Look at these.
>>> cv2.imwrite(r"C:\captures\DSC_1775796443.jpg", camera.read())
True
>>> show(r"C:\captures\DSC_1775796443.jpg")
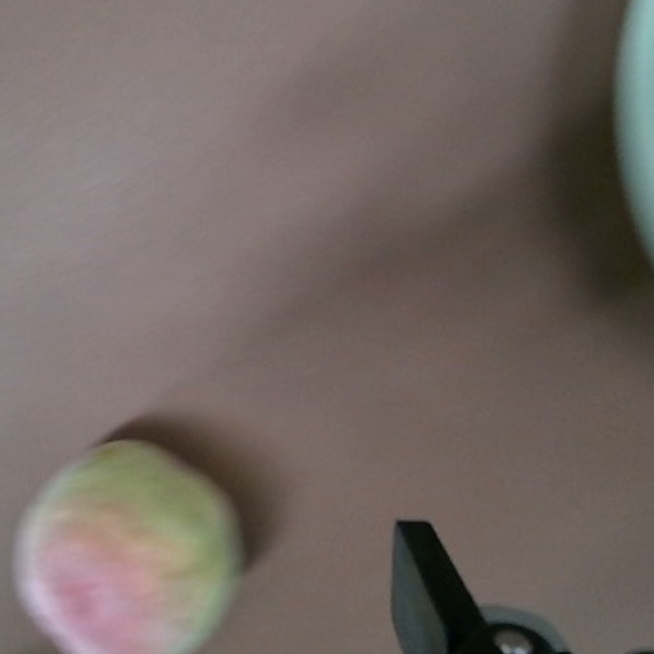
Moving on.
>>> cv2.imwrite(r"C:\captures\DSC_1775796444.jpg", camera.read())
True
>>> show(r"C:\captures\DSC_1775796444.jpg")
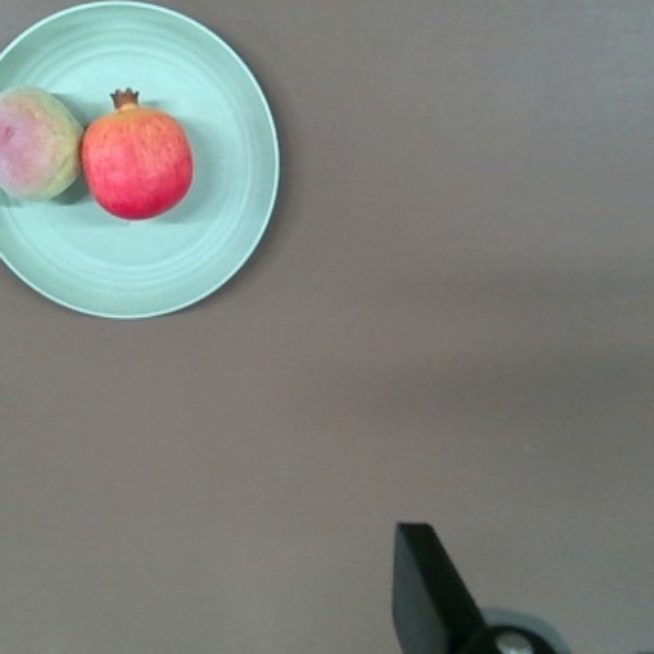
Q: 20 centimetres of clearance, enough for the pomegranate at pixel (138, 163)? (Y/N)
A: Y
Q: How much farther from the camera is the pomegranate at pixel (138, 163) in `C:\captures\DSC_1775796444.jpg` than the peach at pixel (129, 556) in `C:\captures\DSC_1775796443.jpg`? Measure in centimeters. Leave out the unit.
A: 23.7
